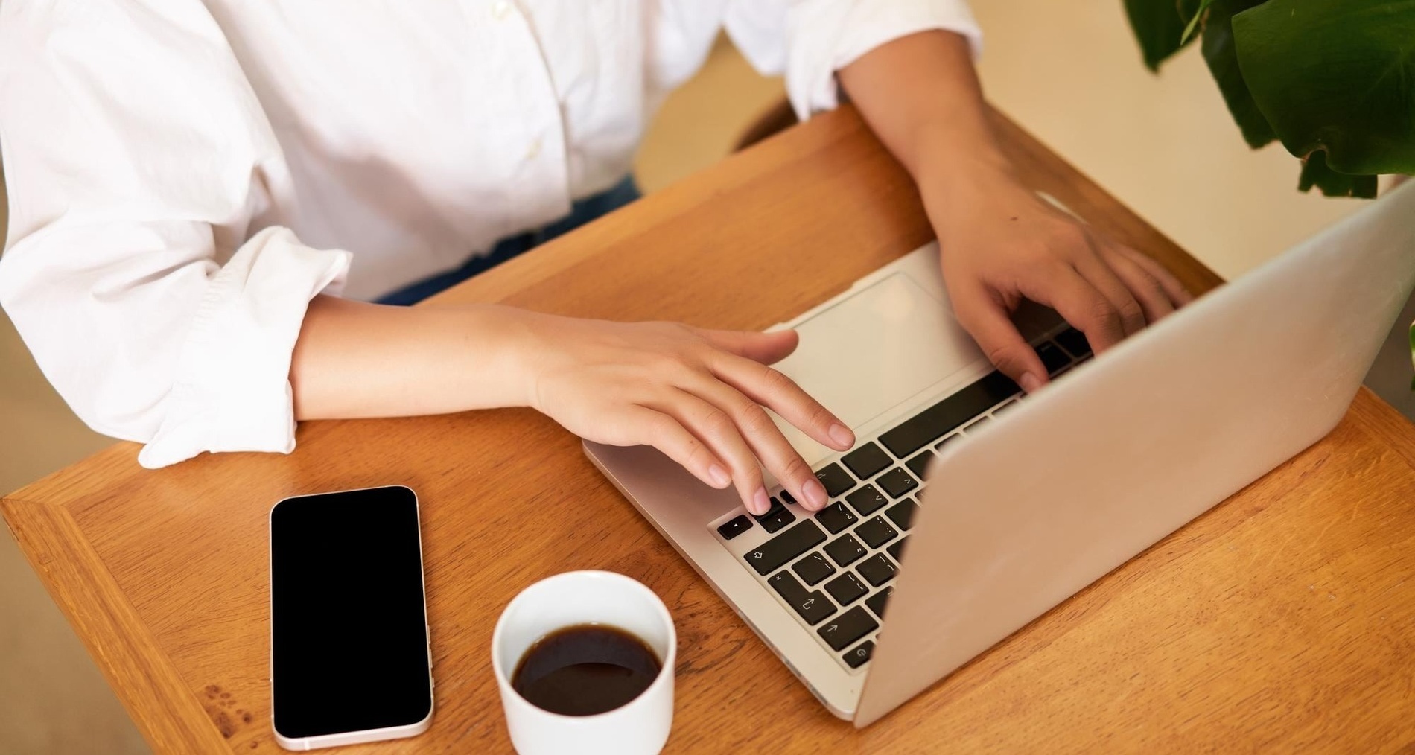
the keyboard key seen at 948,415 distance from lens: 37.0 inches.
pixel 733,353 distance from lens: 37.2 inches.
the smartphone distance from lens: 33.7 inches.
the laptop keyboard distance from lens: 35.0 inches.
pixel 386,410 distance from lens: 37.3 inches.
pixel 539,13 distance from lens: 43.8 inches.
